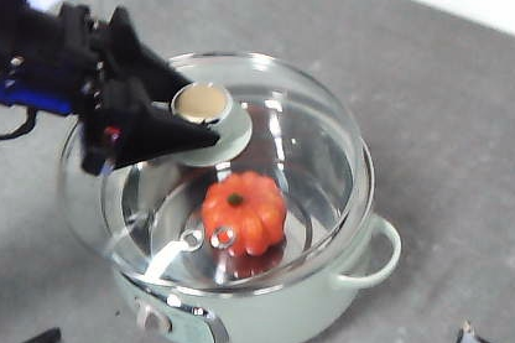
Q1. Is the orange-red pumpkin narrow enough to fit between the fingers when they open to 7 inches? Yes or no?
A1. yes

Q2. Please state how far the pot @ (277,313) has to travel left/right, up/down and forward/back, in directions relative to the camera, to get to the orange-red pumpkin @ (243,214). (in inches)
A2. left: 1.2 inches, then up: 3.2 inches, then forward: 1.8 inches

